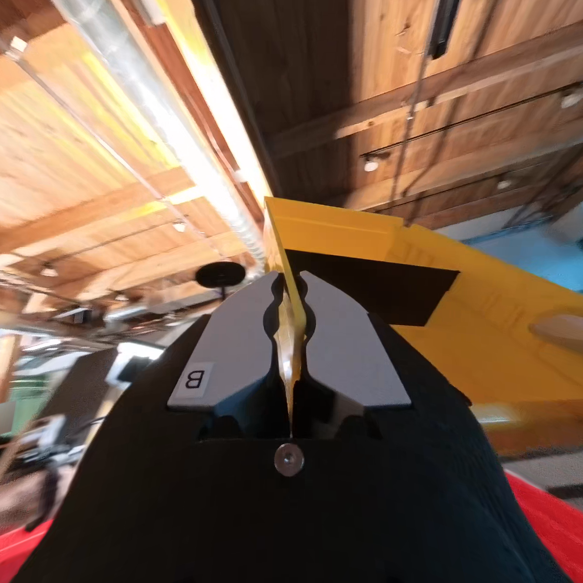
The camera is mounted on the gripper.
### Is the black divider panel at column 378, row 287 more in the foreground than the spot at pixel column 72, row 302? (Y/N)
Y

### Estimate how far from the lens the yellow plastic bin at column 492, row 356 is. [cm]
approx. 21.3 centimetres

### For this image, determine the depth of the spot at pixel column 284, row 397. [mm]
approx. 120 millimetres

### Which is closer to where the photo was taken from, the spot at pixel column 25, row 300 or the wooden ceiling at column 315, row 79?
the wooden ceiling at column 315, row 79

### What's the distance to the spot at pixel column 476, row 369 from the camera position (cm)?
approx. 21.8 centimetres

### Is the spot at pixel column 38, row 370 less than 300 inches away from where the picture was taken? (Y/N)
Y

